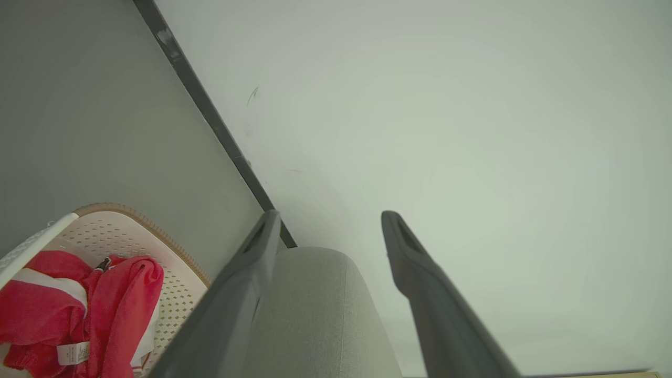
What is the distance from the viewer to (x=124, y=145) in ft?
1.726

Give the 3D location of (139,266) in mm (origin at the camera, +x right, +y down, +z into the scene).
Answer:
(-292, 99, 370)

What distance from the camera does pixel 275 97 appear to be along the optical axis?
73.5 cm

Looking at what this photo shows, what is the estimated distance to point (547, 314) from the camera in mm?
1260

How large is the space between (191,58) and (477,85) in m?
0.770

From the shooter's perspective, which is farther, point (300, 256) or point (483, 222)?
point (483, 222)

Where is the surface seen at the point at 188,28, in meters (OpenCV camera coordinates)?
(-0.381, -0.445, 0.637)

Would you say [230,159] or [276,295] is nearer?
[276,295]

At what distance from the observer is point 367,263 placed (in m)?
1.164

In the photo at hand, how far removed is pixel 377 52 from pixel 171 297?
2.361ft

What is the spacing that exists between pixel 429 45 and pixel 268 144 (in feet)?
1.761

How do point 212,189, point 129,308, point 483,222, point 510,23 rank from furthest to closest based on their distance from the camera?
point 483,222 → point 212,189 → point 510,23 → point 129,308

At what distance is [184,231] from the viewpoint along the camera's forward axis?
641 millimetres

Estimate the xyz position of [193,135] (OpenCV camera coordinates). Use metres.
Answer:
(-0.409, -0.187, 0.726)

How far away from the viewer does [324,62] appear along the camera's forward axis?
0.665 metres

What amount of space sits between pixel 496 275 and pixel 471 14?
1027 mm

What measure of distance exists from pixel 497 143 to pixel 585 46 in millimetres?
287

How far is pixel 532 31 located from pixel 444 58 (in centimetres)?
19.7

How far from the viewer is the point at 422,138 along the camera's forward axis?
2.506ft

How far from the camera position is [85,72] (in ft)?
1.534

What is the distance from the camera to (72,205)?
41.8cm

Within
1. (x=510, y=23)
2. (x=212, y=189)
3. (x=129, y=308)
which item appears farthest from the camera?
(x=212, y=189)
